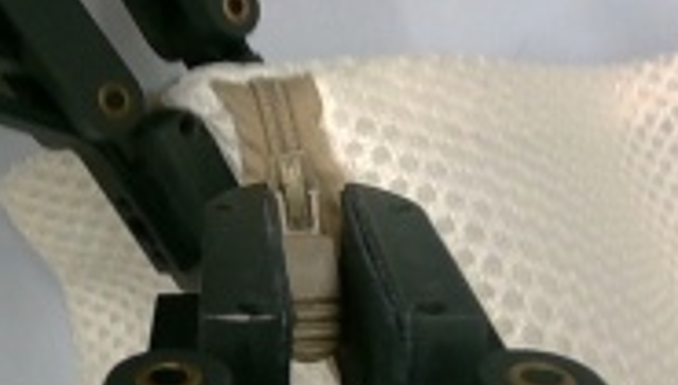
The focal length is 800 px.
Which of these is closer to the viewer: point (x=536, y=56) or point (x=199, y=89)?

point (x=199, y=89)

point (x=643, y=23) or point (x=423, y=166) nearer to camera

point (x=423, y=166)

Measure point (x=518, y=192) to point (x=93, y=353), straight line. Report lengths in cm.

approx. 9.2 centimeters

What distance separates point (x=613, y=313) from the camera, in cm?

approx. 13.3 centimeters

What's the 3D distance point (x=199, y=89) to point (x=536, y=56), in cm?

approx. 10.8 centimeters

